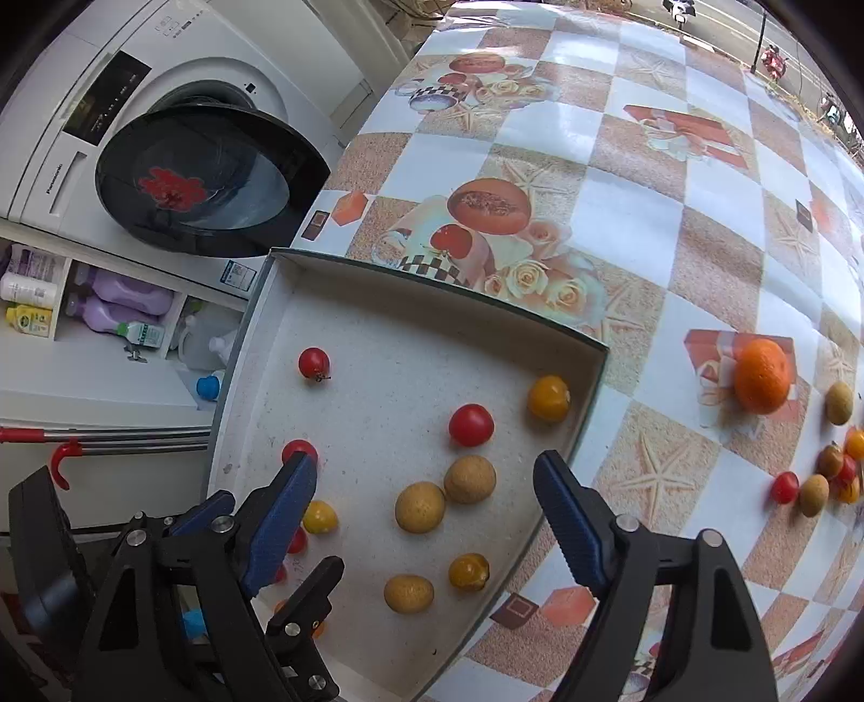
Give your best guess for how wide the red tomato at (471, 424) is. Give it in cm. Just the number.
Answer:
2.3
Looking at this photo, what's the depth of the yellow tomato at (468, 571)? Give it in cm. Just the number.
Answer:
14.7
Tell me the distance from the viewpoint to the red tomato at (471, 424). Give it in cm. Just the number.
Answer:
15.8
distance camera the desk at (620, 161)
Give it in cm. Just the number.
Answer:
15.4
